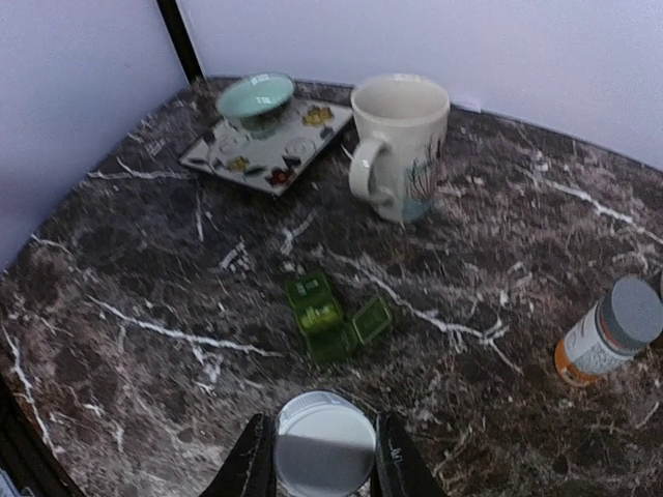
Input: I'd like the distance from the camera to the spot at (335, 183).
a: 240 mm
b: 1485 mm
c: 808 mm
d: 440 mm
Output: d
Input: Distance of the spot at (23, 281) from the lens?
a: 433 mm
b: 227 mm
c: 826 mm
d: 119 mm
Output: a
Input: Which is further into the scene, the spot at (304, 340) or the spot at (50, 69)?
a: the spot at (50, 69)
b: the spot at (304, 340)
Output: a
